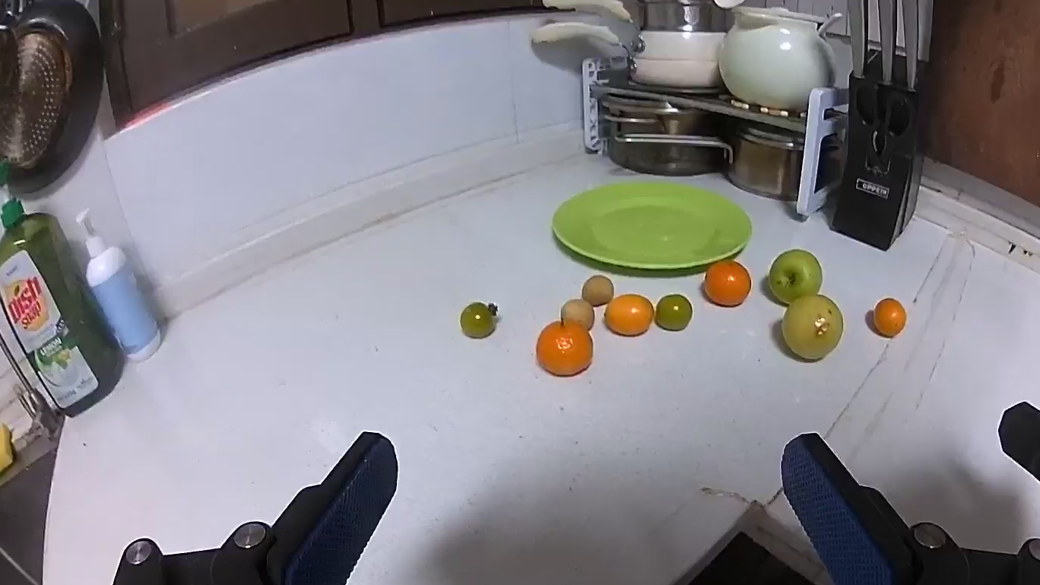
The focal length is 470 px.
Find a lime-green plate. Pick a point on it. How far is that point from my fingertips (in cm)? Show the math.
Where the fingertips would meet: at (589, 427), depth: about 13.1 cm
Lime-green plate: at (626, 224), depth: about 53.4 cm
Forward = object depth - fingertip depth = 53.4 - 13.1 = 40.3 cm
Right of the fingertips: about 4.2 cm
Down from the fingertips: about -12.7 cm
Distance = sqrt(forward^2 + right^2 + down^2) = sqrt(40.3^2 + 4.2^2 + (-12.7)^2) = 42.5 cm
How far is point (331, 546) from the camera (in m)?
0.069
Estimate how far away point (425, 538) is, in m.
0.229
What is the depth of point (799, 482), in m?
0.095
